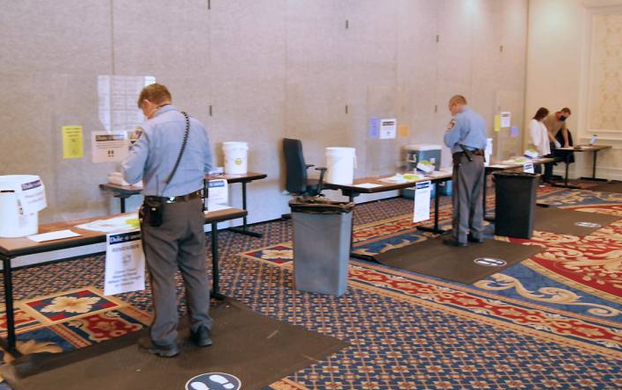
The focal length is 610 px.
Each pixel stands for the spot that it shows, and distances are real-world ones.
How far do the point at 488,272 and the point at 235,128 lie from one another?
3065 mm

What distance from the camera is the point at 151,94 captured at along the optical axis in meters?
3.34

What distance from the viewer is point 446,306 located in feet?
13.9

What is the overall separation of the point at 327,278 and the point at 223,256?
1408mm

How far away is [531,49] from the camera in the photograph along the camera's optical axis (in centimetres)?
1168

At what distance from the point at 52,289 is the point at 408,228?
380 cm

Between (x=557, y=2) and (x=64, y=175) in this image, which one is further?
(x=557, y=2)

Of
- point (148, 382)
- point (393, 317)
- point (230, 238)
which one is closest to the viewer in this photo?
point (148, 382)

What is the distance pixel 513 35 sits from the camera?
11307mm

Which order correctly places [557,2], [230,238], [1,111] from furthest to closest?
[557,2] > [230,238] > [1,111]

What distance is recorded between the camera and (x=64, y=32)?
16.8 ft

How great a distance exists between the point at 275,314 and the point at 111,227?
3.95 ft

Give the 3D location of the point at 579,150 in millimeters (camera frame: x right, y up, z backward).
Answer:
(4476, 740, -10183)

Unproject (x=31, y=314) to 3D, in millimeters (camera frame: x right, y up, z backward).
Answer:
(-1853, -794, -4036)

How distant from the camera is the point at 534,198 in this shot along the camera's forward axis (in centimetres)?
630

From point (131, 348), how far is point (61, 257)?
7.40 ft

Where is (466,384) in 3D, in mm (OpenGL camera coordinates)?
(780, -952, -3071)

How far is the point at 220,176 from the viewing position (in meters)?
6.02

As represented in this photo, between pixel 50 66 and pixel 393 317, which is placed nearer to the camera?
pixel 393 317

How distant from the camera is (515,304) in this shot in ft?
14.2

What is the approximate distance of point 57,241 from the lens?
329 centimetres

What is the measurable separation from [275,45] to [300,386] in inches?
185

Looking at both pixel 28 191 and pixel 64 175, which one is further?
pixel 64 175
